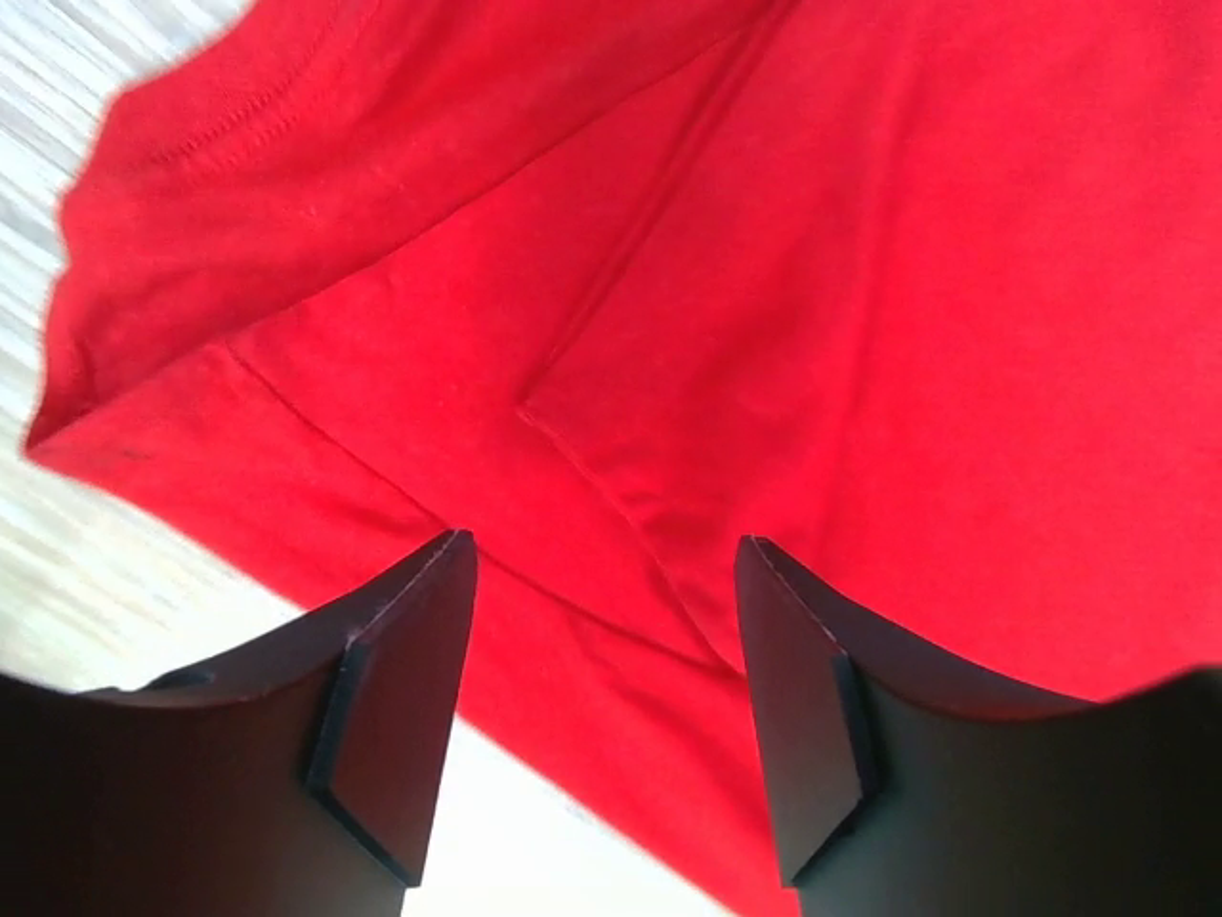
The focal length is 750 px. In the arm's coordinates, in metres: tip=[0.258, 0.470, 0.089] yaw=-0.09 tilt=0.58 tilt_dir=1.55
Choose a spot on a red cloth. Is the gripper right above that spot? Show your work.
Red cloth: pixel (617, 287)
Spot straight below the gripper: (613, 454)
Offset right in the picture ≈ 0.001 m
Offset up in the picture ≈ 0.046 m
Picture right, in the arm's axes = (cos(yaw), sin(yaw)) = (cos(-0.09), sin(-0.09)) = (0.996, -0.090)
Picture up, in the arm's axes = (-sin(yaw), cos(yaw)) = (0.090, 0.996)
Move = offset right × picture right + offset up × picture up = 0.001 × (0.996, -0.090) + 0.046 × (0.090, 0.996) = (0.005, 0.046) m
New position = tip + move = (0.258, 0.470) + (0.005, 0.046) = (0.263, 0.516) m
Distance to move = √(0.005² + 0.046²) = 0.046 m
Lined up (within 0.02 m)? 0.046 ≥ 0.02, so no
